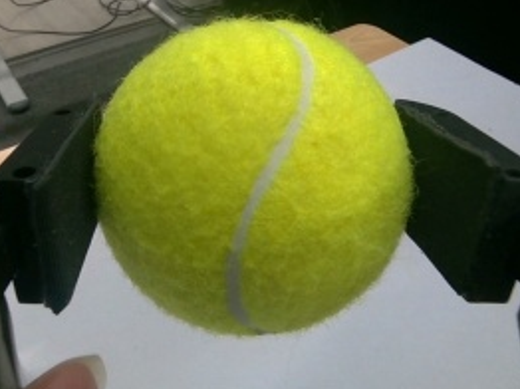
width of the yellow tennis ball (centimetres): 7
